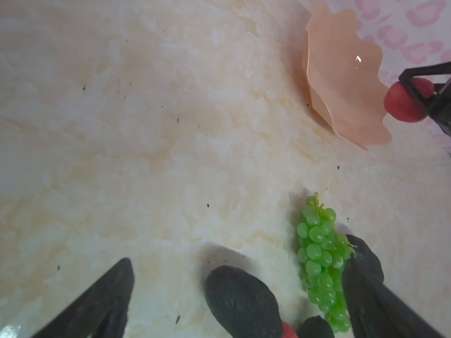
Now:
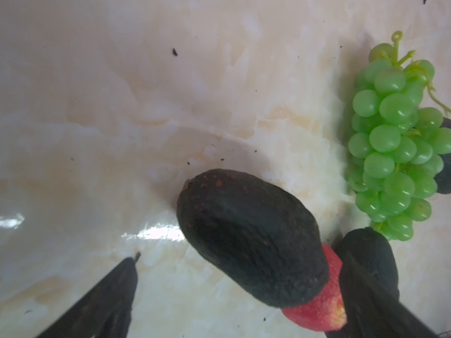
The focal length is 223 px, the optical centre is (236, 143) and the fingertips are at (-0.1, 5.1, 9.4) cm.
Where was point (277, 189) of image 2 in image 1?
[256, 280]
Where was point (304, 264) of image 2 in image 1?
[268, 319]
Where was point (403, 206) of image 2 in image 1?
[332, 297]
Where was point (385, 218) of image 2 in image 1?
[328, 309]
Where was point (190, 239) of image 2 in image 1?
[210, 303]
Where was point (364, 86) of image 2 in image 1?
[302, 219]
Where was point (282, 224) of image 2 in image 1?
[257, 296]
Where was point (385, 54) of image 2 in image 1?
[312, 203]
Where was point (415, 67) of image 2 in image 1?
[325, 212]
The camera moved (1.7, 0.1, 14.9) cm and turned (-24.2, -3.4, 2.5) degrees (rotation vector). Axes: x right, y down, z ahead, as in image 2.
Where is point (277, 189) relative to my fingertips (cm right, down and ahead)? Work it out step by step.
Match in image 1: (256, 280)
Lens distortion: small, but non-square pixels can throw off triangulation
Depth by eye ≈ 12.0 cm
Right of the camera ≈ 2.2 cm
Down from the camera ≈ 2.3 cm
Offset = (right, down, depth) - fingertips = (2.2, 2.3, 12.0) - (-0.1, 5.1, 9.4) = (2.3, -2.8, 2.6) cm
Between the fingers? no
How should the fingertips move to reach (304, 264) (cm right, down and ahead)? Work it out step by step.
Match in image 1: (268, 319)
Lens distortion: small, but non-square pixels can throw off triangulation
Depth by eye ≈ 10.8 cm
Right of the camera ≈ 3.3 cm
Down from the camera ≈ 5.4 cm
Offset = (right, down, depth) - fingertips = (3.3, 5.4, 10.8) - (-0.1, 5.1, 9.4) = (3.4, 0.3, 1.4) cm
Between the fingers? maybe
